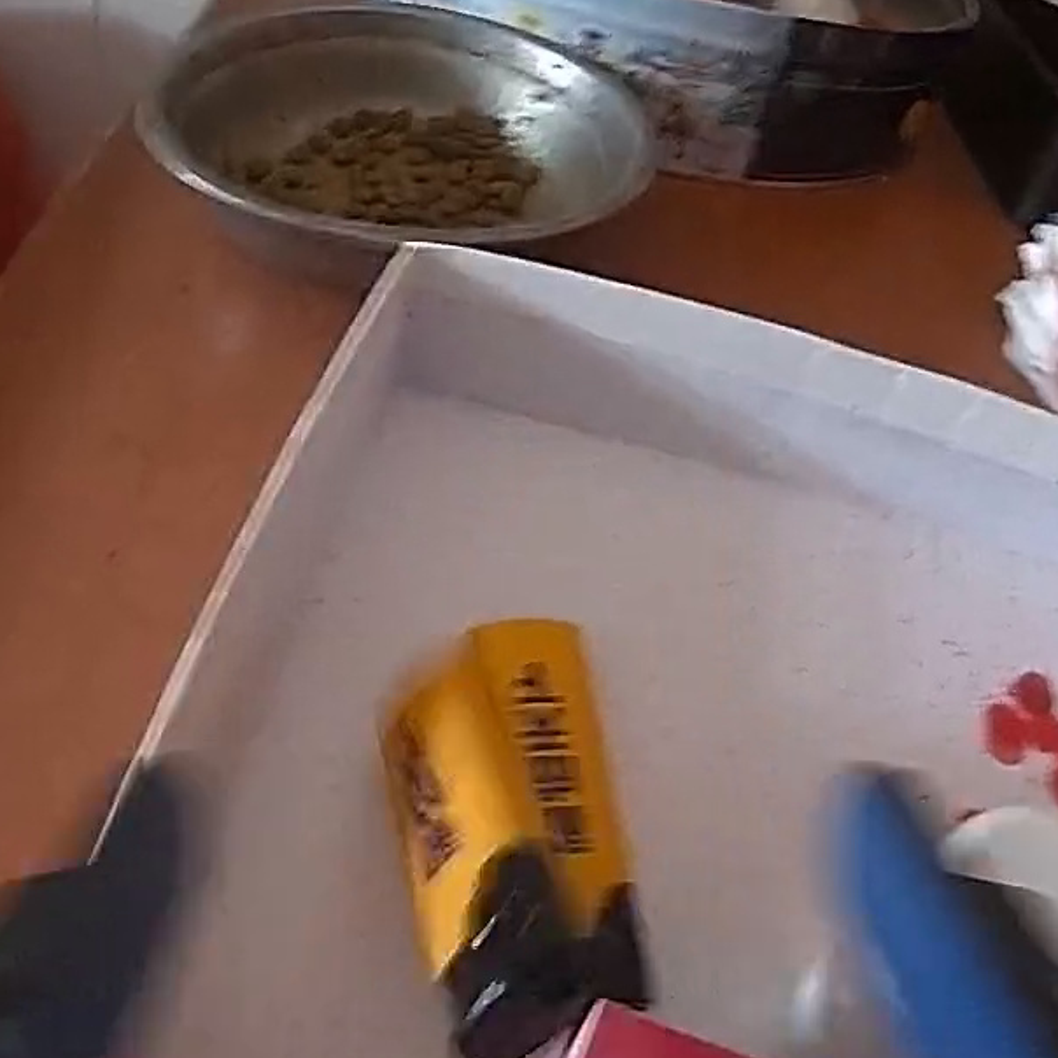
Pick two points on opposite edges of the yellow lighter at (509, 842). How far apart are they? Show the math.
Actual size ~ 3.8 cm
Edges: (401, 865), (621, 820)
Size in pixels = sqrt((621 - 401)**2 + (865 - 820)**2) = 225 px
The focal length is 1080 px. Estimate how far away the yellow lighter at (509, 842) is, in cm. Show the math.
Distance = focal length * actual size / size in pixels = 1080 * 3.8 / 225 = 18.2 cm
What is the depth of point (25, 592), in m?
0.201
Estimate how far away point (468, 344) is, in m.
0.251
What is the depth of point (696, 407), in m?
0.255
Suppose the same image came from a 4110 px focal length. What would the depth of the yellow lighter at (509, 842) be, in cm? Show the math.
Distance = focal length * actual size / size in pixels = 4110 * 3.8 / 225 = 69.4 cm
